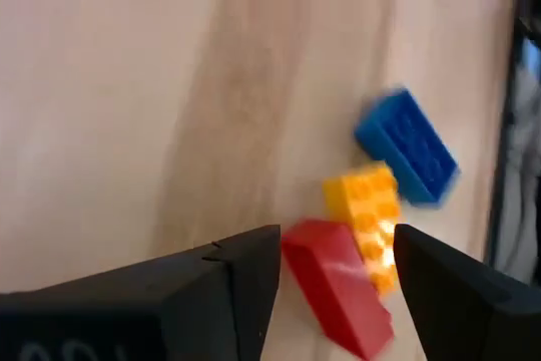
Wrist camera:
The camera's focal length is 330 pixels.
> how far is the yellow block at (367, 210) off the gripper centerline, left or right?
1.8 centimeters right
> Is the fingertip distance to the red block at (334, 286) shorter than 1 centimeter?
no
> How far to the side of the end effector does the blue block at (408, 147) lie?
4.3 centimeters right
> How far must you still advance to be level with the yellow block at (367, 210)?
4.6 centimeters
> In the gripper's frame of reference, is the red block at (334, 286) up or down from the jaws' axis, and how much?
3.0 centimeters down
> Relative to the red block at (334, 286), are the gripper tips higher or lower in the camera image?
higher
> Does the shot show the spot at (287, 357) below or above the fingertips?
below
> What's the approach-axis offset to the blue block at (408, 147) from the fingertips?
7.5 centimeters
